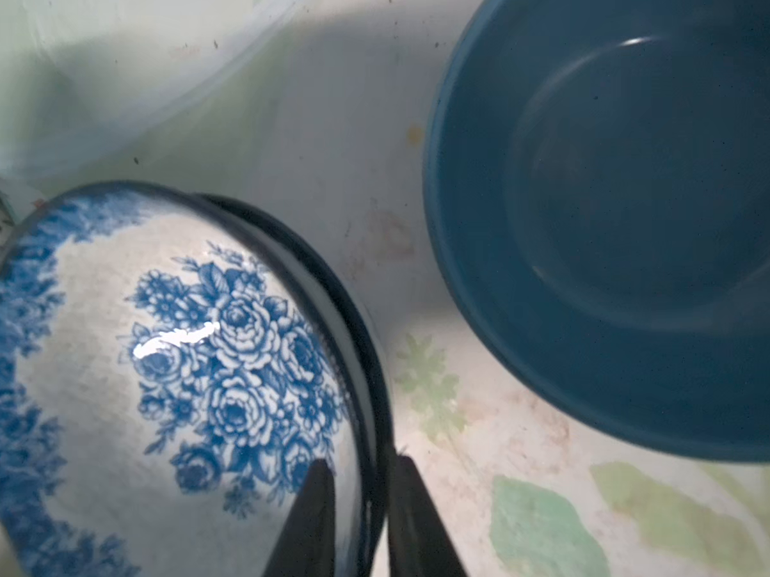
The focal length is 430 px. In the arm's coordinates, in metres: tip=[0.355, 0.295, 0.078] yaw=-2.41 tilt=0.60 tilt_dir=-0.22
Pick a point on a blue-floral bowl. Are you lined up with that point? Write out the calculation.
Blue-floral bowl: at (196, 363)
Where the gripper would land if it went straight down: (416, 377)
Error right in the image ≈ -0.062 m
Error up in the image ≈ 0.009 m
Image right, in the arm's axes = (cos(yaw), sin(yaw)) = (cos(-2.41), sin(-2.41)) = (-0.744, -0.668)
Image up, in the arm's axes = (-sin(yaw), cos(yaw)) = (0.668, -0.744)
Move = error right · image right + error up · image up = -0.062 · (-0.744, -0.668) + 0.009 · (0.668, -0.744) = (0.052, 0.035) m
Goal = tip + move = (0.355, 0.295) + (0.052, 0.035) = (0.407, 0.330) m
Length of the move = √(0.052² + 0.035²) = 0.063 m
Lined up (within 0.02 m)? 0.063 ≥ 0.02, so no
